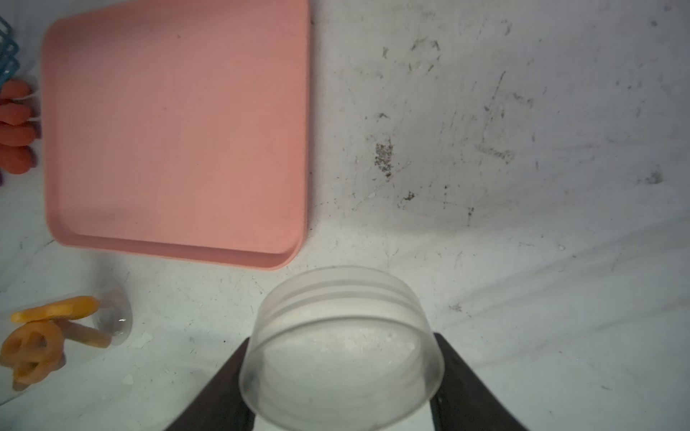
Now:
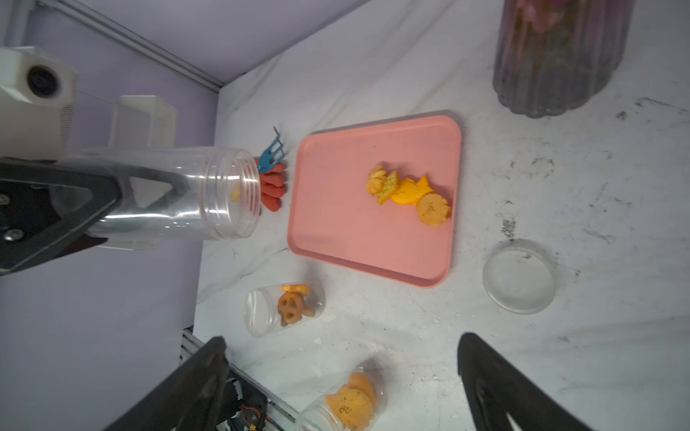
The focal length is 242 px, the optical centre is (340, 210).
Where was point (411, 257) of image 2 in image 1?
[252, 223]
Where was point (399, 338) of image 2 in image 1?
hidden
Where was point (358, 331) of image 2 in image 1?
[187, 353]
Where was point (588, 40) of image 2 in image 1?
out of view
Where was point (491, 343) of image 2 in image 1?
[368, 332]
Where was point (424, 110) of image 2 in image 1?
out of view
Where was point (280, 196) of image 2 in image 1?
[29, 144]
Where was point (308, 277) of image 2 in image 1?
[100, 280]
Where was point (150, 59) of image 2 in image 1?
out of view
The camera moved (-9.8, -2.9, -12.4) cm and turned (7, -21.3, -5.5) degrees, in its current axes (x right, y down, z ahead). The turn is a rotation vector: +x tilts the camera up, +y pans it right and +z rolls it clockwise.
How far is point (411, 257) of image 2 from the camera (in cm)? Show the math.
In image 1: (252, 223)
Lens distortion: small
With the camera's turn undone = (252, 223) rotated by (-7, 21.3, 5.5) degrees = (343, 248)
Shift in x = 343 - 411 = -68 px
Pixels from centre = 343 - 340 = 3 px
Depth = (focal length * move right - pixels from centre * move ahead) / shift = (242 * (-9.8) - 3 * (-12.4)) / (-68) = (-2371.6 - (-37.2)) / (-68) = -2334.4 / (-68) = 34.3 cm
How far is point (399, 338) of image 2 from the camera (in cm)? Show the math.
In image 1: hidden, so can't triangulate
Estimated depth ≈ 34.6 cm
